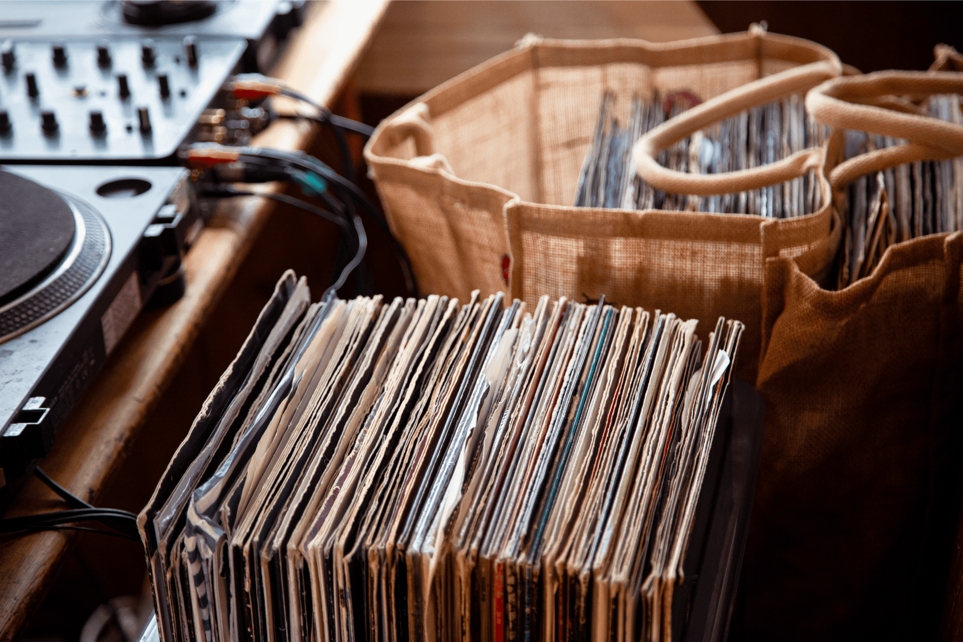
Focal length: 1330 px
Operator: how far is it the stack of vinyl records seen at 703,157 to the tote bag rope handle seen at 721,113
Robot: About 58 millimeters
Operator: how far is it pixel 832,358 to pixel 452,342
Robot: About 339 millimeters
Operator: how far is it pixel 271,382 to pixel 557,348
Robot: About 202 millimeters
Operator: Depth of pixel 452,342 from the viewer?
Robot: About 953 millimeters
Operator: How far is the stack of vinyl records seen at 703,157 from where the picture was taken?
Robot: About 1240 millimeters
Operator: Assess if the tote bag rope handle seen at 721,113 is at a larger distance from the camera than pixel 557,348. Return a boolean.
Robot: True
